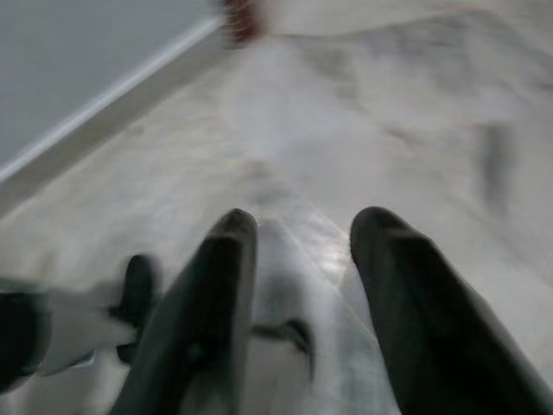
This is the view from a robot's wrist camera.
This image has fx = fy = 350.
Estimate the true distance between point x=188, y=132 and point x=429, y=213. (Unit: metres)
0.479
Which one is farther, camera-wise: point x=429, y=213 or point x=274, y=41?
point x=274, y=41
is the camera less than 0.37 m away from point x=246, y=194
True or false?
False
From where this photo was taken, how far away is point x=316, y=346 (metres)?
0.565
